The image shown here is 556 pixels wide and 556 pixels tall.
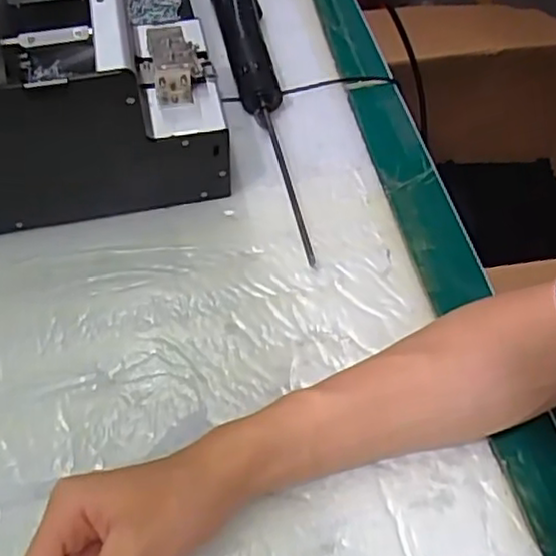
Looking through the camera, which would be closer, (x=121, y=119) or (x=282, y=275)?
(x=121, y=119)

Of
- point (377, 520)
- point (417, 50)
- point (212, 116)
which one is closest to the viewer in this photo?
point (377, 520)

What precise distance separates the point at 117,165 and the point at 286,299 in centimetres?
14.6

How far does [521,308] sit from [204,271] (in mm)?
206

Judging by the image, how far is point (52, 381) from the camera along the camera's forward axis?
0.440 meters

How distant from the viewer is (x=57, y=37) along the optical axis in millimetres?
423

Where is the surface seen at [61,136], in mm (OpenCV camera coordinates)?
(-138, -90, 423)

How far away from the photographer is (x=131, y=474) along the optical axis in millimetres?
361

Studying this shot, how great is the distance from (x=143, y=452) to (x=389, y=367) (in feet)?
0.497

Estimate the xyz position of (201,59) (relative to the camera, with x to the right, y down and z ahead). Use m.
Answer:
(-0.057, -0.161, 0.488)

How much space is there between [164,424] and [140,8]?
14.14 inches

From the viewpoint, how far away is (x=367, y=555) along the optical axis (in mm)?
396

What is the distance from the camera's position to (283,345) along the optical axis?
1.493 ft

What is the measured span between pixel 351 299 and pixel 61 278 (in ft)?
0.655

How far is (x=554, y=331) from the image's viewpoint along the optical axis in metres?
0.392

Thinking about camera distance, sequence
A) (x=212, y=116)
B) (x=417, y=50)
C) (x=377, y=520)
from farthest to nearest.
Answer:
(x=417, y=50), (x=212, y=116), (x=377, y=520)

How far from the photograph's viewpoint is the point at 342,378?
0.395 m

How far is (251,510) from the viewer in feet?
1.319

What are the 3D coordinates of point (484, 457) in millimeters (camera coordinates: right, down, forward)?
(118, 101, 422)

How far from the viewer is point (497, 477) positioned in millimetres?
417

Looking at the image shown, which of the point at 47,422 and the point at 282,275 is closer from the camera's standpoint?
the point at 47,422

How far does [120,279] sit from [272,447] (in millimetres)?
173
